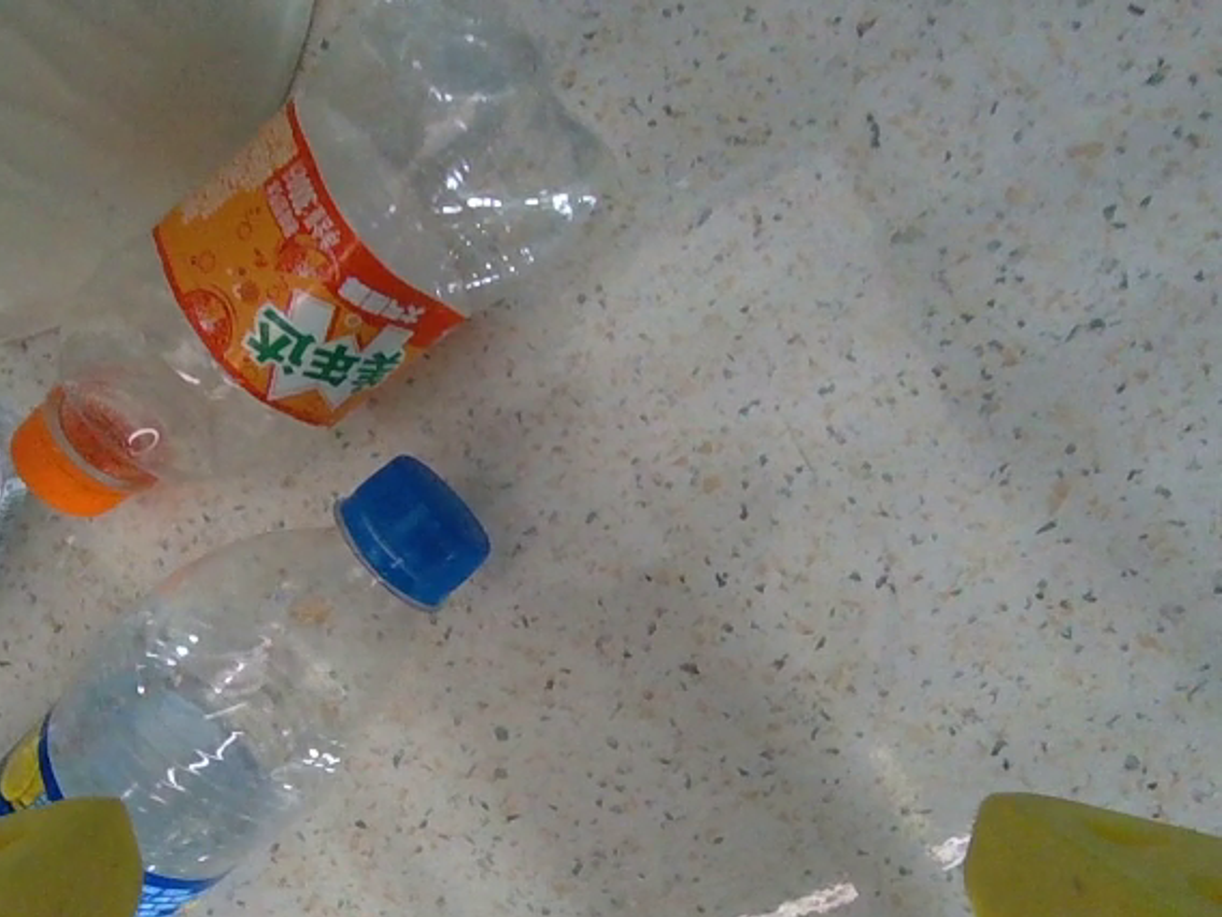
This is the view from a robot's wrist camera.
1. To put the orange cap at (63, 463) on the opposite side of the blue cap at (420, 539) in the camera's view, should it be moved right or left?
right
2. Suppose a bug flipped the camera feed horizontally. Would the blue cap at (420, 539) then show up to the right or left of the orange cap at (63, 463)?
left
